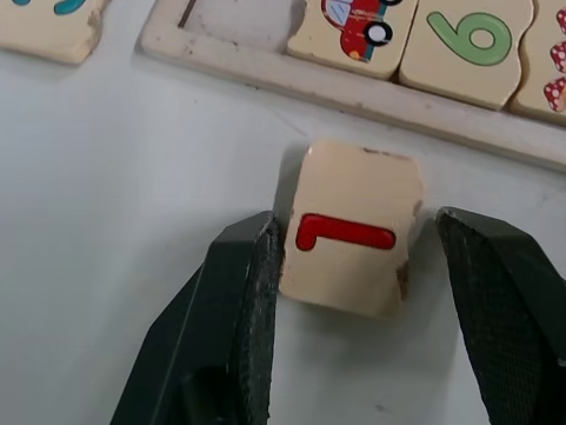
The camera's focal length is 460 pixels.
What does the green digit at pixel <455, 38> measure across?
0.017 m

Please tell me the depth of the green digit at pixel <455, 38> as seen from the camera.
0.112 m

